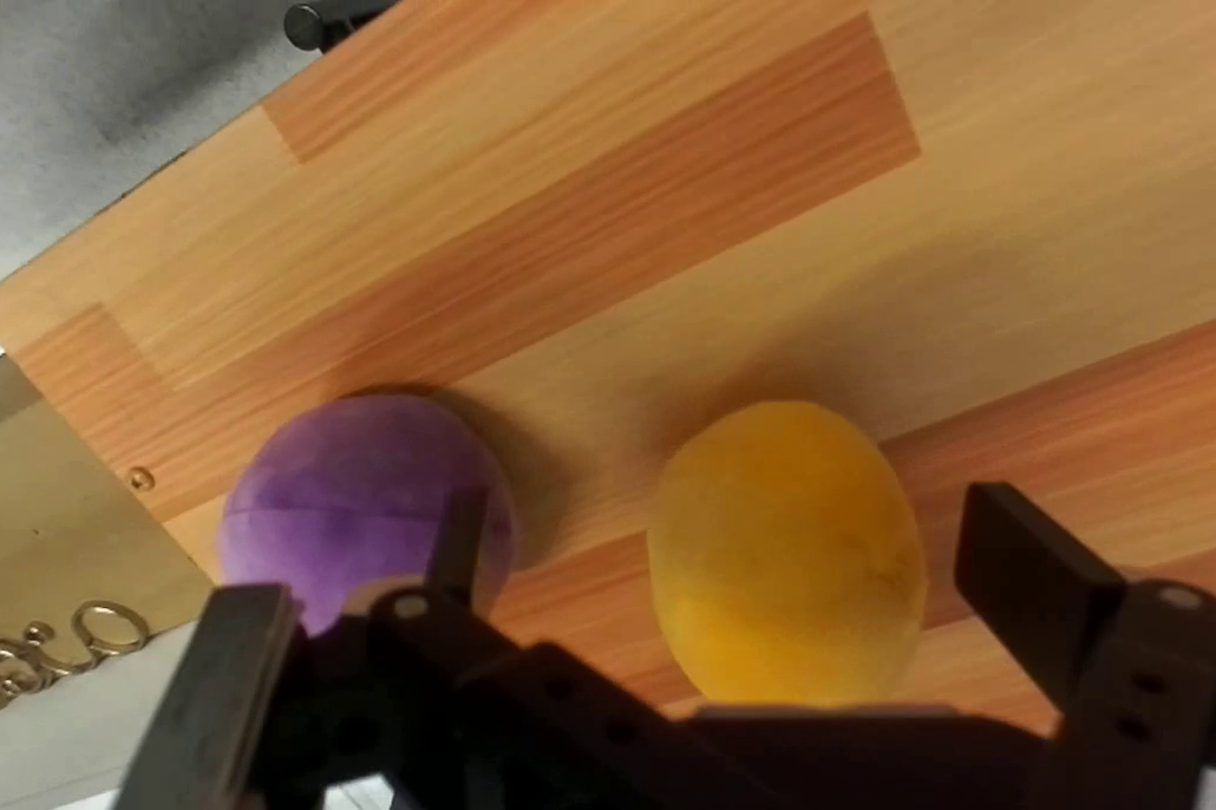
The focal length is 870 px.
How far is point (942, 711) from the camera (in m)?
0.10
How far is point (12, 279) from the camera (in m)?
0.22
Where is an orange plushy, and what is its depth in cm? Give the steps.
Pixel: (782, 567)
Edge pixels: (648, 554), (924, 554)
Apparent span = 924 - 648 = 276 px
True span ≈ 5.6 cm
Distance from the camera = focal length × true span / apparent span = 870 × 5.6 / 276 = 17.7 cm
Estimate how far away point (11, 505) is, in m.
0.39
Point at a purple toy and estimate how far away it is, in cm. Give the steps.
Pixel: (345, 496)
Edge pixels: (217, 541), (502, 478)
Apparent span = √((502 - 217)² + (541 - 478)²) = 292 px
True span ≈ 6.4 cm
Distance from the camera = focal length × true span / apparent span = 870 × 6.4 / 292 = 19.1 cm
